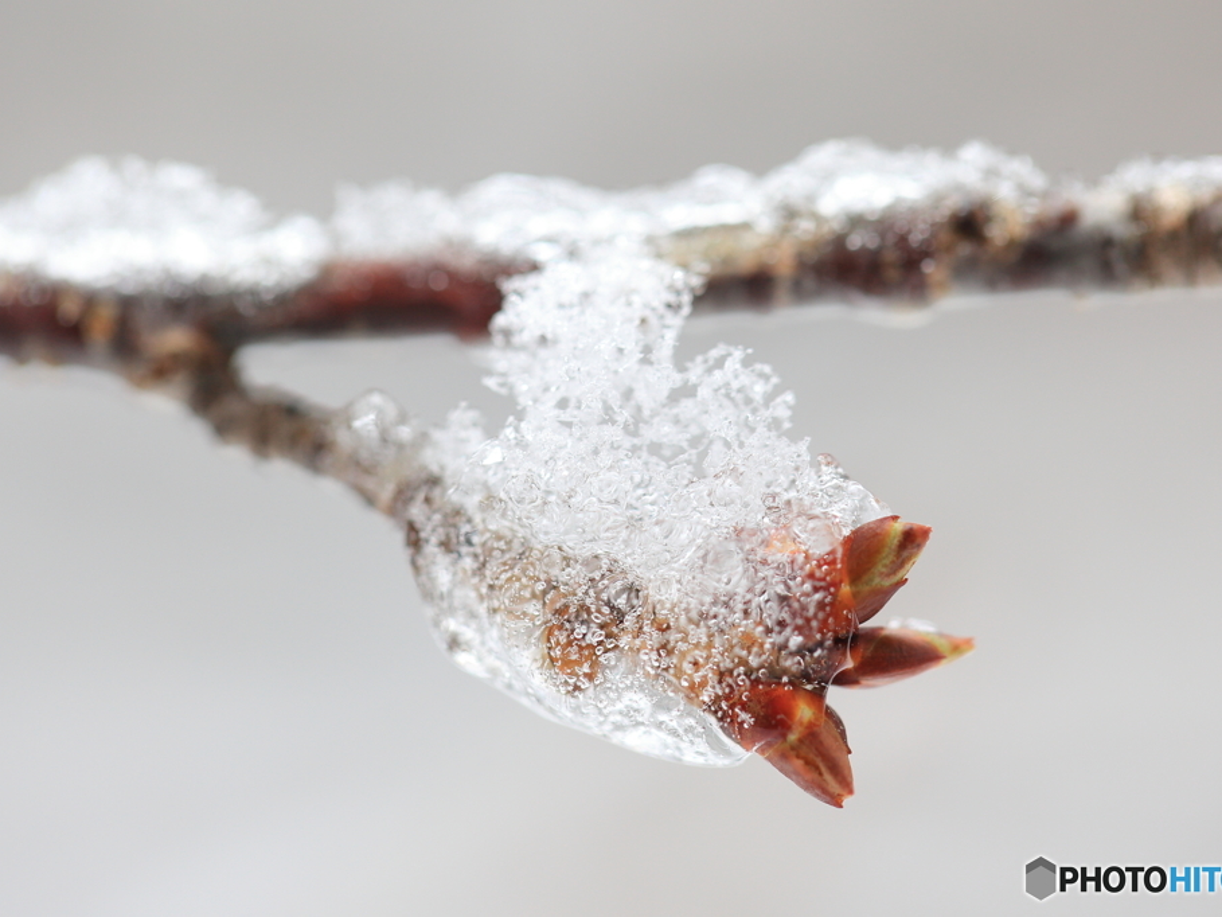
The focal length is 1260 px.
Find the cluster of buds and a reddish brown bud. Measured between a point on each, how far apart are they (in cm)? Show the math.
Cluster of buds: at (694, 639), depth: about 4.2 cm
Reddish brown bud: at (796, 737), depth: about 4.2 cm
Offset across the image: about 0.5 cm
Depth offset = 4.2 - 4.2 = 0.0 cm
Straight-line distance = sqrt(offset across the image^2 + depth offset^2) = sqrt(0.5^2 + 0.0^2) = 0.5 cm
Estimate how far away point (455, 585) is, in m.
0.05
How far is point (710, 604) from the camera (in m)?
0.04
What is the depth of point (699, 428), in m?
0.05
